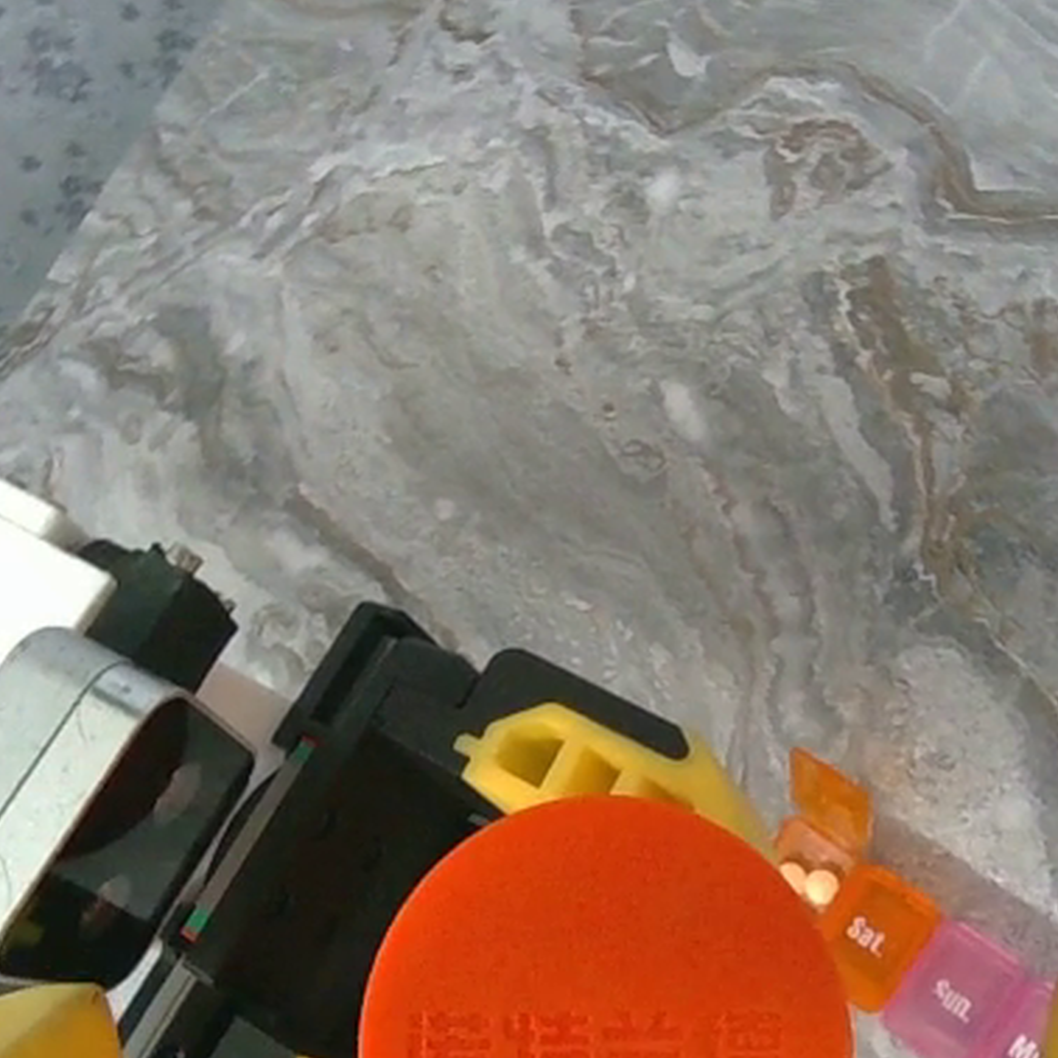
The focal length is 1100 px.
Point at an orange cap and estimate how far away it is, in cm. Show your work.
Pixel: (605, 1025)
Opposite edges: (362, 1041), (849, 1041)
Span in the image = 849 − 362 = 487 px
True span ≈ 4.8 cm
Depth = focal length × true span ÷ span in the image = 1100 × 4.8 ÷ 487 = 10.8 cm
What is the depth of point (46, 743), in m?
0.139
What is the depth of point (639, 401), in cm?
45.8
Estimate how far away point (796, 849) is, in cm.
36.3
